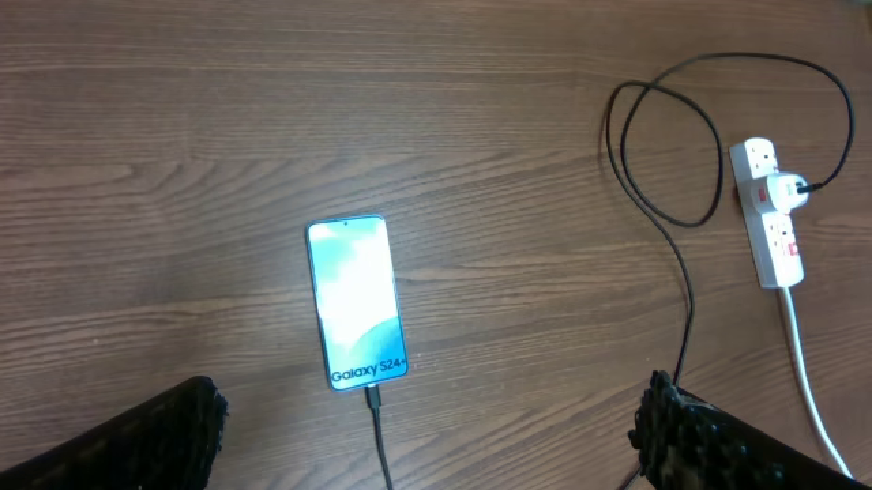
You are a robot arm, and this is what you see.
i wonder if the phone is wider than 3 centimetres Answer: Yes.
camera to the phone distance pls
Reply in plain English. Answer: Close to 42.4 centimetres.
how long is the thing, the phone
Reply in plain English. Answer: Somewhere around 15.8 centimetres.
